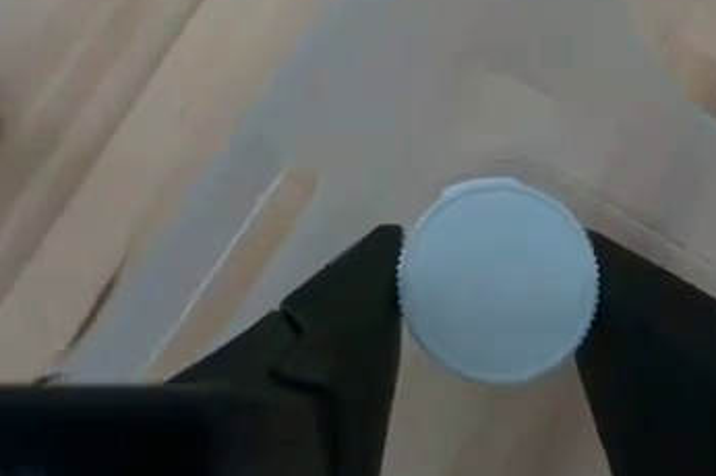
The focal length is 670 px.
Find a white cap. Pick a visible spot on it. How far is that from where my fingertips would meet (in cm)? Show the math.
Where the fingertips would meet: at (495, 268), depth ≈ 11.0 cm
White cap: at (499, 268), depth ≈ 8.6 cm
Forward = object depth - fingertip depth = 8.6 - 11.0 = -2.4 cm
Right of the fingertips ≈ -0.2 cm
Down from the fingertips ≈ -0.4 cm
Total distance = √(forward² + right² + down²) = √((-2.4)² + (-0.2)² + (-0.4)²) = 2.4 cm
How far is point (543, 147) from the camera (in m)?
0.15
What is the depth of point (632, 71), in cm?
15.6
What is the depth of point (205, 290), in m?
0.15
